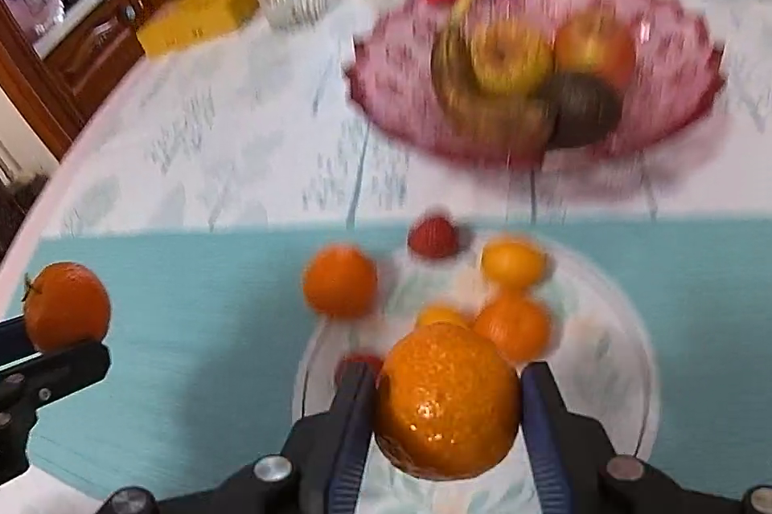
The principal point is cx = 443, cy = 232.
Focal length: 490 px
Camera-frame coordinates of the yellow-orange citrus (x right, y down, z forward), in meters?
Answer: 0.037, 0.009, 0.271
Where would the orange mandarin be in the camera's coordinate system (x right, y down, z forward)? Give x, y, z in meters.
Answer: -0.060, 0.020, 0.276
